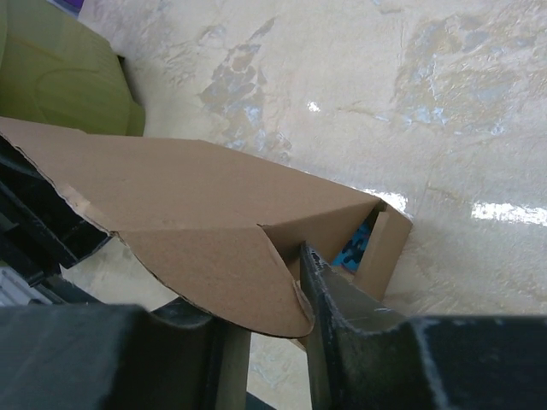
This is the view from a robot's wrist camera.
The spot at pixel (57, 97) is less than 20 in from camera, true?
Yes
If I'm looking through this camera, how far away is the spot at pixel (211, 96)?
367 mm
